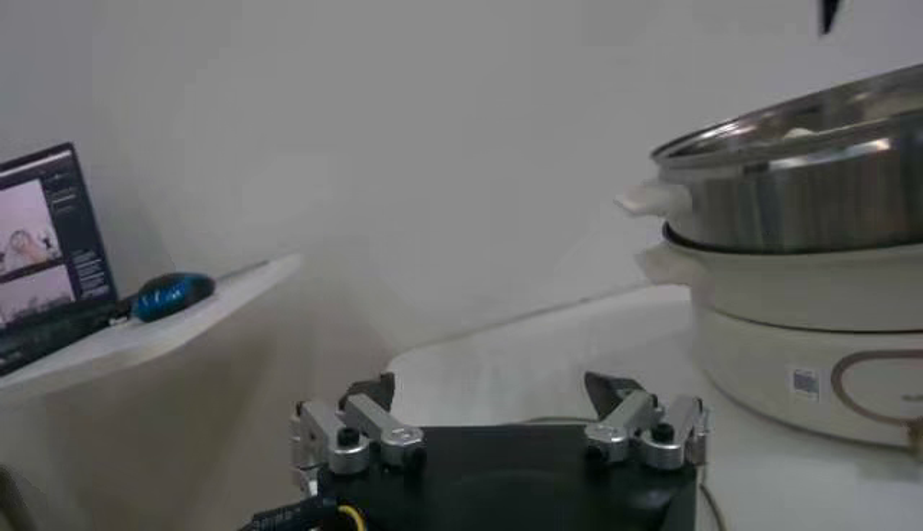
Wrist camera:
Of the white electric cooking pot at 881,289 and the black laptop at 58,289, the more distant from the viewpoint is the black laptop.
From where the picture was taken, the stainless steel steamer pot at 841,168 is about 263 millimetres away.
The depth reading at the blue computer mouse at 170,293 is 467 millimetres.
